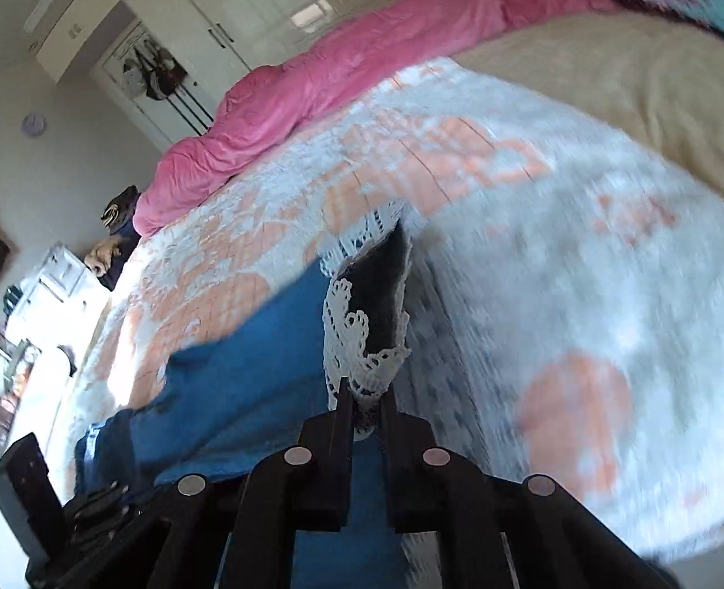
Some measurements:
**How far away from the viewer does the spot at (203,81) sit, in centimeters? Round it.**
Around 214 cm

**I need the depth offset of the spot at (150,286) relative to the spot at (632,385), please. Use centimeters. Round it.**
Around 53 cm

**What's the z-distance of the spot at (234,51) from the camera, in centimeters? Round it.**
Around 202 cm

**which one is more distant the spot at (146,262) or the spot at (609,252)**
The spot at (146,262)

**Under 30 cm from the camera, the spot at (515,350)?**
Yes

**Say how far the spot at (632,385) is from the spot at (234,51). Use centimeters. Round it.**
Around 293 cm

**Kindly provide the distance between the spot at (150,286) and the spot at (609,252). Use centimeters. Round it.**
Around 78 cm

